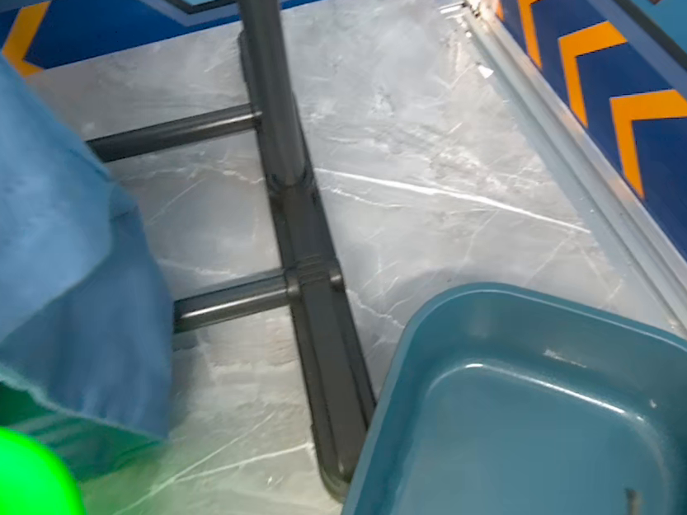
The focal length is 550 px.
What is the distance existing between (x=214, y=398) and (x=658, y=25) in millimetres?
387

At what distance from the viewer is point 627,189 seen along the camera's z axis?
0.468 m

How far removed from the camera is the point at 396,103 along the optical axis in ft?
1.560

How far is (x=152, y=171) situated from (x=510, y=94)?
0.315 meters

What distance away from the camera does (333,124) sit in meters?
0.467

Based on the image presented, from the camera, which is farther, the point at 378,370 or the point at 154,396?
the point at 378,370

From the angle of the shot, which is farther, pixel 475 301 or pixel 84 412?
pixel 475 301

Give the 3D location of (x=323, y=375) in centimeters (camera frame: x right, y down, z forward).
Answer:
(-1.1, 6.0, 30.7)

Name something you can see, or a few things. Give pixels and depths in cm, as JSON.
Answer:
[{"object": "teal plastic tray", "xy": [409, 352], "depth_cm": 28.6}]

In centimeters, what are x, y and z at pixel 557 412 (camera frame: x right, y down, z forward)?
(12.1, 8.1, 32.2)

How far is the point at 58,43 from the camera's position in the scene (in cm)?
53.6

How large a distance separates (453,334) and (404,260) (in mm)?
83

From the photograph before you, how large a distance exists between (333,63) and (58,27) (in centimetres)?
27.3

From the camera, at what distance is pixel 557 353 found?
31.6 centimetres

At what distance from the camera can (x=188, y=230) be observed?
0.414 m

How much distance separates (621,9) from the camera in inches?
16.76

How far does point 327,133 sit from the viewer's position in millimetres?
462

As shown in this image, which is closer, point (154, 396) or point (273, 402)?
point (154, 396)
